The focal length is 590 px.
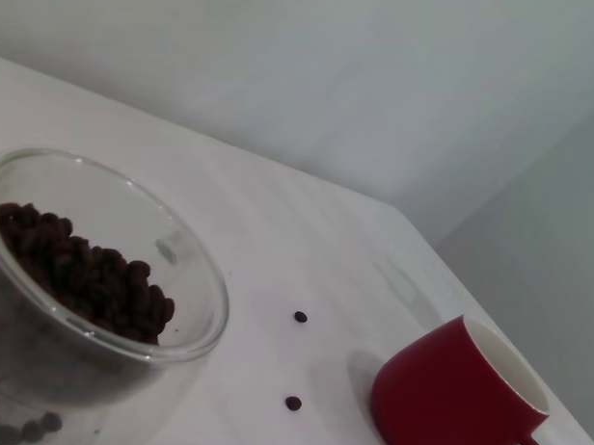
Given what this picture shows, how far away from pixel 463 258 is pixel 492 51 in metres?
0.474

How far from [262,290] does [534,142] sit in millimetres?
757

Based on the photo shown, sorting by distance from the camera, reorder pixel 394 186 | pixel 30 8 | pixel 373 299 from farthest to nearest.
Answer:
pixel 394 186 > pixel 373 299 > pixel 30 8

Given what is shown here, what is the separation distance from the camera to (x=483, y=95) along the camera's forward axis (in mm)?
796

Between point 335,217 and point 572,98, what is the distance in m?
0.541

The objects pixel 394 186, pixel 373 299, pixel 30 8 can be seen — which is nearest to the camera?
pixel 30 8

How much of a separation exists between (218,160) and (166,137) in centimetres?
5.9

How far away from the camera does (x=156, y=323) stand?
211 millimetres

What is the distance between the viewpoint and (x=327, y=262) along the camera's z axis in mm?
537

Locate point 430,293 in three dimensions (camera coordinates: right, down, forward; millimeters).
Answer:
(160, 85, 710)

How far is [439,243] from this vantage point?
112.2cm

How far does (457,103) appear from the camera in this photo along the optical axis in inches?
30.55

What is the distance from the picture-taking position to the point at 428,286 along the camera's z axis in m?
0.724

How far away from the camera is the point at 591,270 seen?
980mm

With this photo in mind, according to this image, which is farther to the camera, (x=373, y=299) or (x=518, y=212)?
(x=518, y=212)

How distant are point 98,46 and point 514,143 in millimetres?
732

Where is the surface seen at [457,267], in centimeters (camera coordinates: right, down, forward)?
(29.9, 8.4, 110.4)

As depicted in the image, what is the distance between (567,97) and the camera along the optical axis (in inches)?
37.27

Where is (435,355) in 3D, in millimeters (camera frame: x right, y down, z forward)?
(87, 85, 374)

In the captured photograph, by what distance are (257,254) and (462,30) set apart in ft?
1.251

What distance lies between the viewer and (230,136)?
0.582 meters

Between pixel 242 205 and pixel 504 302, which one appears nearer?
pixel 242 205

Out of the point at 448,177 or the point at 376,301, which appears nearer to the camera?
the point at 376,301
